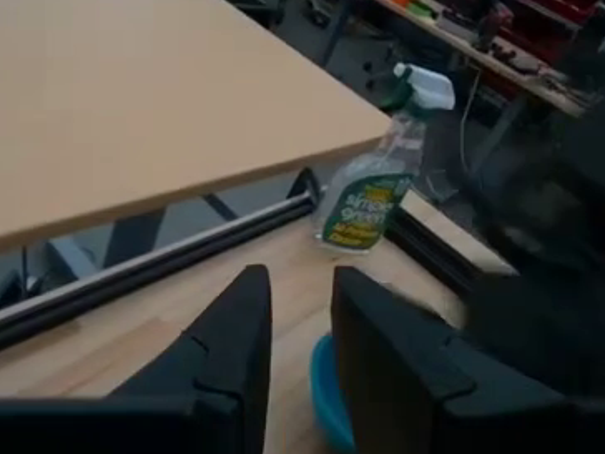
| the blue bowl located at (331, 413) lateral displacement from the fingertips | Right by 5 centimeters. |
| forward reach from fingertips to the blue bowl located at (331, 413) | 29 centimeters. |
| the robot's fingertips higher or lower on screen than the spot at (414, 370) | Higher. |
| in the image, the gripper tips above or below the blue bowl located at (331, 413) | Above. |
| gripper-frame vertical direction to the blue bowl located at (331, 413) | Down. |
